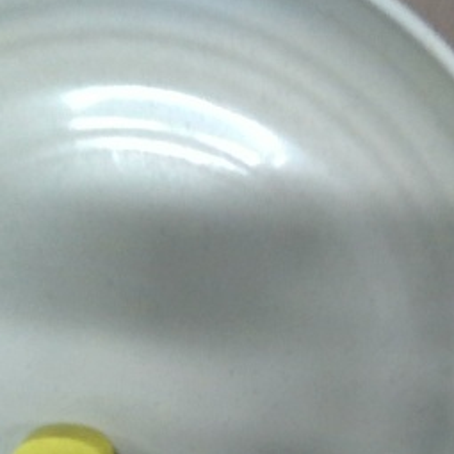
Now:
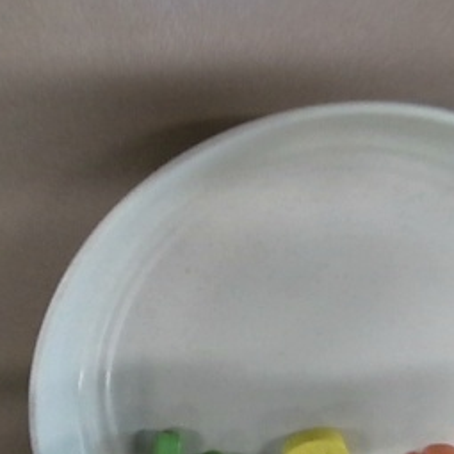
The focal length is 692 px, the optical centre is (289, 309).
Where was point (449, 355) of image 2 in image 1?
[293, 370]
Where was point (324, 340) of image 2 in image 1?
[118, 297]
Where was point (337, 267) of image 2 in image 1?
[157, 193]
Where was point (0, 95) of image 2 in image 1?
out of view
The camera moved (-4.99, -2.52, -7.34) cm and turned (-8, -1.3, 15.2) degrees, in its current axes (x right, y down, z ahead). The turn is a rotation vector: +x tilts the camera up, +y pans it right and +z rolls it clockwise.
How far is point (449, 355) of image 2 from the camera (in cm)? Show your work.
In image 1: (293, 370)
Lens distortion: small
Without the rotation = (293, 370) rotated by (8, 1.3, -15.2) degrees = (312, 269)
Disparity in x = 312 - 449 = -137 px
Pixels from centre = 312 - 289 = 23 px
Depth = (focal length * move right - pixels from centre * move ahead) / disparity = (692 * (-4.99) - 23 * (-7.34)) / (-137) = (-3453.08 - (-168.82)) / (-137) = -3284.26 / (-137) = 24.0 cm
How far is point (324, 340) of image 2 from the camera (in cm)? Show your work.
In image 1: (118, 297)
Lens distortion: small
Without the rotation = (118, 297) rotated by (8, 1.3, -15.2) degrees = (123, 245)
Disparity in x = 123 - 324 = -201 px
Pixels from centre = 123 - 289 = -166 px
Depth = (focal length * move right - pixels from centre * move ahead) / disparity = (692 * (-4.99) - (-166) * (-7.34)) / (-201) = (-3453.08 - 1218.44) / (-201) = -4671.52 / (-201) = 23.2 cm
